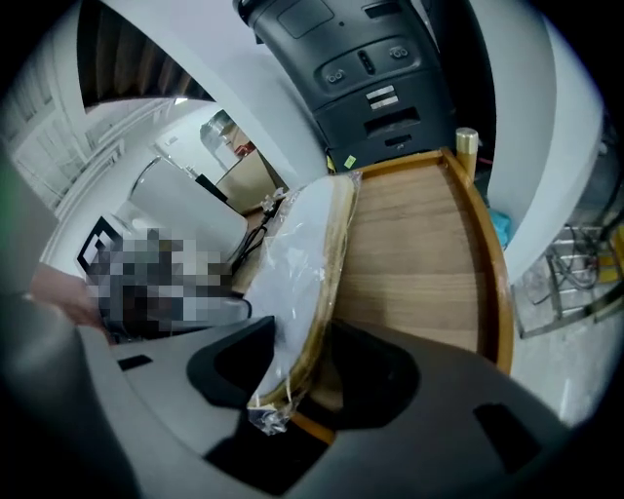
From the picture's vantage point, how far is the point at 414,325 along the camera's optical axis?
84mm

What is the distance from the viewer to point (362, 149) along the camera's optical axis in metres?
0.51

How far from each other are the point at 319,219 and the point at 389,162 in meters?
0.13

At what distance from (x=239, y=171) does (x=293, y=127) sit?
34.7 centimetres

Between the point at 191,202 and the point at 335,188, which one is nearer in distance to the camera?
the point at 335,188

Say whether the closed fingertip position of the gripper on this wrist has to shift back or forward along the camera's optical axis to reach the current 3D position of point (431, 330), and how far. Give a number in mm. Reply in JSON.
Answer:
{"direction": "back", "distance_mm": 32}

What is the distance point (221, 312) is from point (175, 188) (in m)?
0.27

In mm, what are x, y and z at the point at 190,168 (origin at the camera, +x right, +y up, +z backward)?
(-2163, 1512, -2130)

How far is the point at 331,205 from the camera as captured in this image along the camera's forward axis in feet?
0.47

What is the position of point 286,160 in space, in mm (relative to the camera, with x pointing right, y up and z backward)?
(-84, 370, -559)

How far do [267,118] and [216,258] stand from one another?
22.56 inches

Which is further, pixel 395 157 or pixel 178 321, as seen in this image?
pixel 395 157

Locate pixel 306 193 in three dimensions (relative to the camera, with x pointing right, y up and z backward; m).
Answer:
(0.000, 0.065, -0.166)

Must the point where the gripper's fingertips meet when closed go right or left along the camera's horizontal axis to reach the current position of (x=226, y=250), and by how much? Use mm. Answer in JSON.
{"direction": "left", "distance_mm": 176}

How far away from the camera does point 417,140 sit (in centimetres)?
39.8

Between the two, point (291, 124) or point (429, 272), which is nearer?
point (429, 272)

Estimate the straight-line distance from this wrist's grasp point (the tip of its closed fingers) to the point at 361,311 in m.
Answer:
0.05

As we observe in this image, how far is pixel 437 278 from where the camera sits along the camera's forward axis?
3.48 inches

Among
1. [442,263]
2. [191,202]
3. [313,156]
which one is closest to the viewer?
[442,263]

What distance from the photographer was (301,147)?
0.64 metres

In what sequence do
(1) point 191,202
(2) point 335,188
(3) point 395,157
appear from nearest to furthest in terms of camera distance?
(2) point 335,188 < (1) point 191,202 < (3) point 395,157

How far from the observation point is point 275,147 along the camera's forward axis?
0.52 meters

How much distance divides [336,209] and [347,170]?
603 mm

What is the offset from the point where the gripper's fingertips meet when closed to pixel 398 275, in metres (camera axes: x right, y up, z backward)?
(0.083, 0.031, -0.003)

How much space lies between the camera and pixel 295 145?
605 mm

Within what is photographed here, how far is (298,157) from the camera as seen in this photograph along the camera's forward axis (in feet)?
2.03

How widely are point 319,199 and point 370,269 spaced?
87 millimetres
